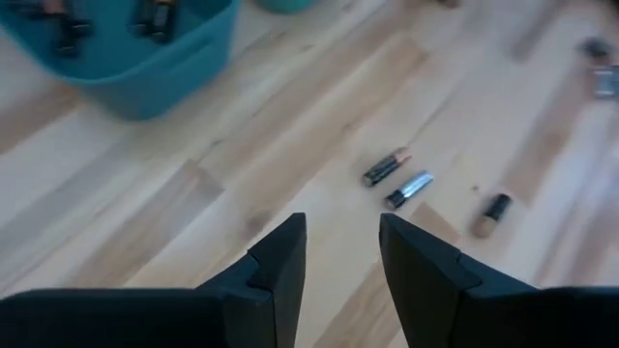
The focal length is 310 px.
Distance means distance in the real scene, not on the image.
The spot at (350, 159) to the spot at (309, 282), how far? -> They're about 11.4 centimeters apart.
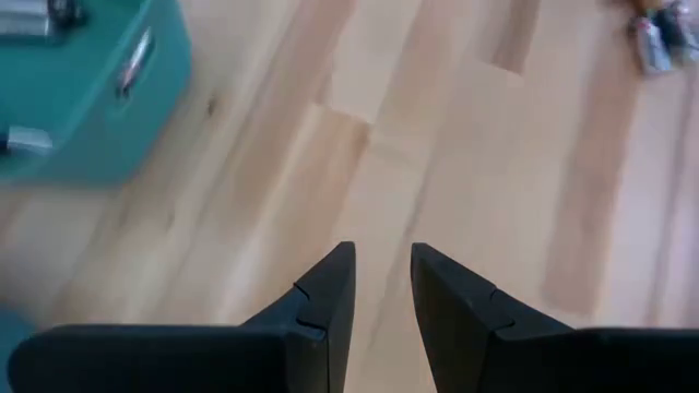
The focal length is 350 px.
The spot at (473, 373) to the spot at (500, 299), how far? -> They're about 1.5 centimeters apart.
